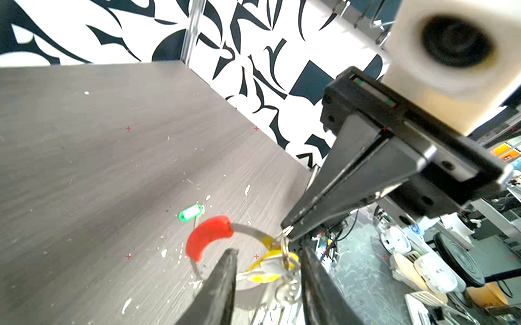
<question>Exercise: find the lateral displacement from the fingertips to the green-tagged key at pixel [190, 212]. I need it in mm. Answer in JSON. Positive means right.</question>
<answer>{"right_mm": -158}</answer>
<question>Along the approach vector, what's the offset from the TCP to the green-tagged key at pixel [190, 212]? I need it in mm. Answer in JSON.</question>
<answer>{"answer_mm": 235}</answer>
